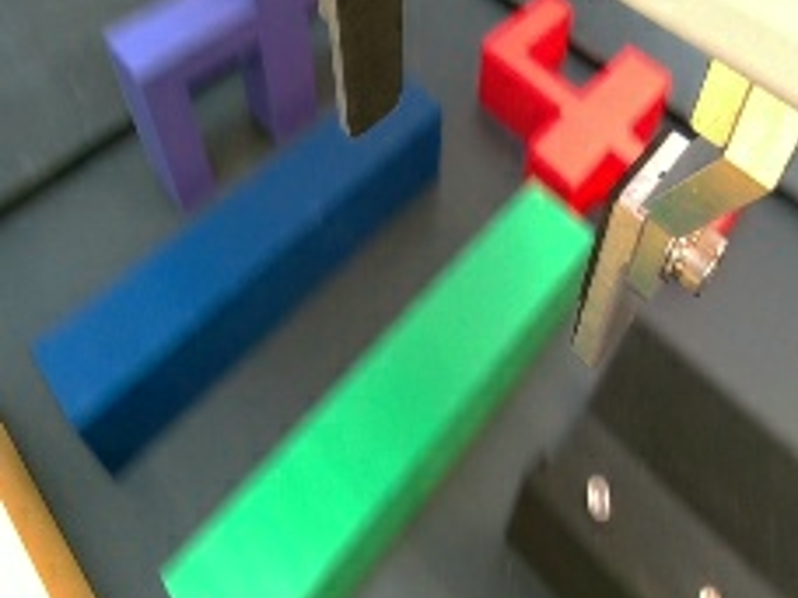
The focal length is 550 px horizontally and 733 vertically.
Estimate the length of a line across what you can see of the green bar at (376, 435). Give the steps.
Actual size ≈ 5.3 cm
Opposite edges: (327, 396), (436, 483)
Size in the image = √((436 − 327)² + (483 − 396)²) = 139 px
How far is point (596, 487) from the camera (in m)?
0.223
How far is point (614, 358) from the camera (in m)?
0.239
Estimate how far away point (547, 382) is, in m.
0.260
